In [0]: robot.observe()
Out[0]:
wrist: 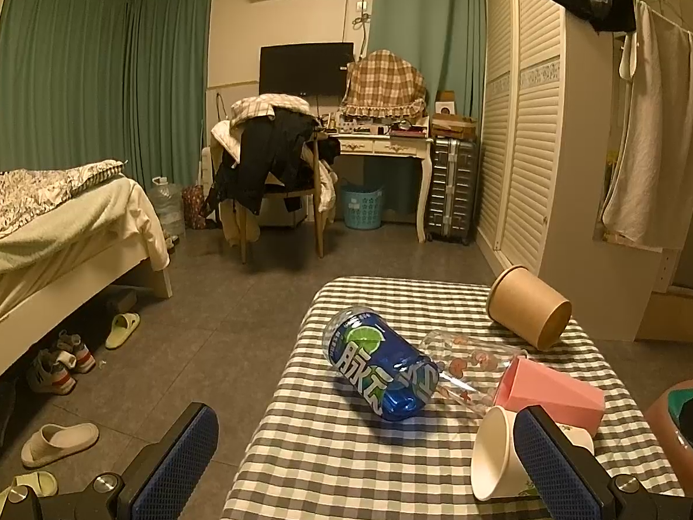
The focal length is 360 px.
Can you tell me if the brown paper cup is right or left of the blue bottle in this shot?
right

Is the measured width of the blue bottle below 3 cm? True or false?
false

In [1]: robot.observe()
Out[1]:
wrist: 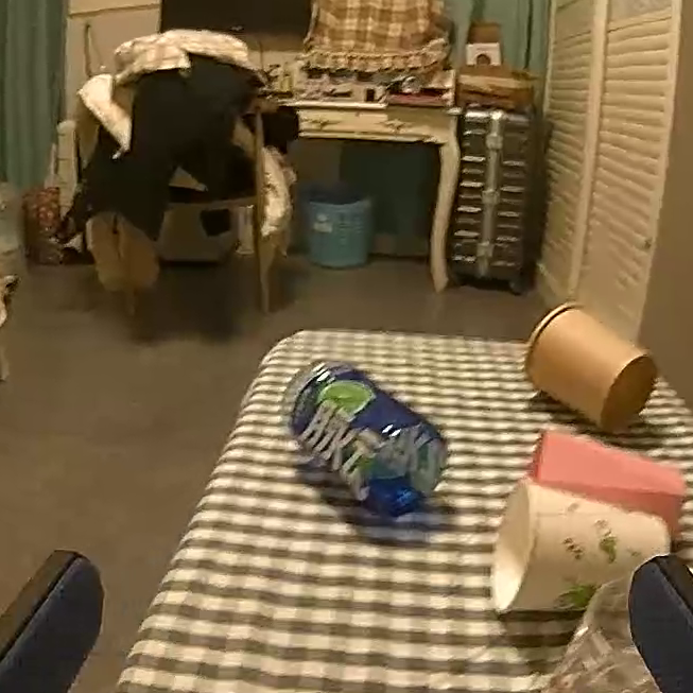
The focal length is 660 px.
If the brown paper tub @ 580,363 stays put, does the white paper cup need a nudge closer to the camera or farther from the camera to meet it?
farther

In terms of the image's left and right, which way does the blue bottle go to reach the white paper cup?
right

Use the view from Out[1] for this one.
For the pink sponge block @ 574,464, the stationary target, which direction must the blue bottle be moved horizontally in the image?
right

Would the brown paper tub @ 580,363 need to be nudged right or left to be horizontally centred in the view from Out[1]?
left

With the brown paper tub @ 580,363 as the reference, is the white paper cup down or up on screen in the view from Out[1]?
down

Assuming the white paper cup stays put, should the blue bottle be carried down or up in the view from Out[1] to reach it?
down

